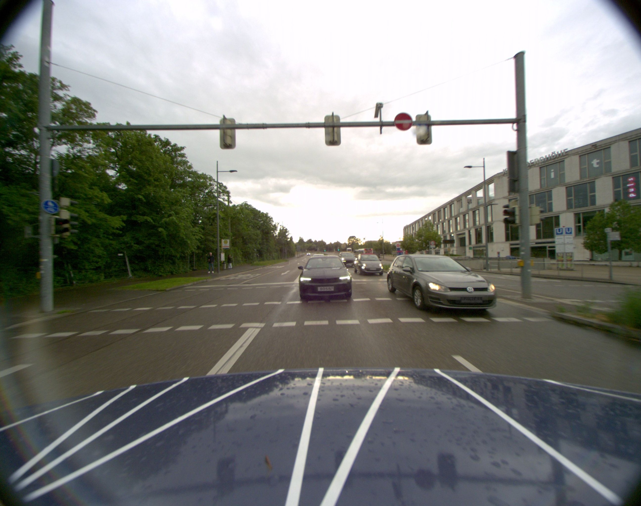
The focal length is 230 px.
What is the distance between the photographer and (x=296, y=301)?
7.90 m

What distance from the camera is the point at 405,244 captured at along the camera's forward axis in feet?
136

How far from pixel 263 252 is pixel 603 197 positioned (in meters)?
54.7

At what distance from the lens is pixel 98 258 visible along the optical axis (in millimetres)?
13695

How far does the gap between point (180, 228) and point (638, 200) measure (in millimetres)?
49681

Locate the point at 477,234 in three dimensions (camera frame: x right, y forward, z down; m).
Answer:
(33.29, 48.04, -4.56)

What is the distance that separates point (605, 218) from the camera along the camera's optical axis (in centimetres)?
2229

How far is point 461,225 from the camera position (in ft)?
177

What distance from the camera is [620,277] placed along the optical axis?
46.4 feet

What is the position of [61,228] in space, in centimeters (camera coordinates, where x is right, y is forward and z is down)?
(-820, 711, -85)

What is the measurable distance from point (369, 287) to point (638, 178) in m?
40.9

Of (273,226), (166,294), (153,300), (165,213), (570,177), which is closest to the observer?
(153,300)

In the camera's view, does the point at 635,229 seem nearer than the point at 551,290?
No

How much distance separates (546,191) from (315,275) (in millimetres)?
45802

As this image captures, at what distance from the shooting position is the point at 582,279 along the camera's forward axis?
45.0 ft

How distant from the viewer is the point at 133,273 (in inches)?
627

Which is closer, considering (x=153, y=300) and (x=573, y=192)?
(x=153, y=300)

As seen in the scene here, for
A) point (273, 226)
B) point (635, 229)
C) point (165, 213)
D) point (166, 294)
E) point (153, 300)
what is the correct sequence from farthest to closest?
point (273, 226) → point (635, 229) → point (165, 213) → point (166, 294) → point (153, 300)

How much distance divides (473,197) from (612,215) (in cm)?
2829

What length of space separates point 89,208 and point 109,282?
19.0ft

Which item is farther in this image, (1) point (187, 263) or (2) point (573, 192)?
(2) point (573, 192)

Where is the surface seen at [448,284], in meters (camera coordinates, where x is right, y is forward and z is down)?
(3.20, 5.67, 0.73)

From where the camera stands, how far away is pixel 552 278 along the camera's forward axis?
14499 millimetres
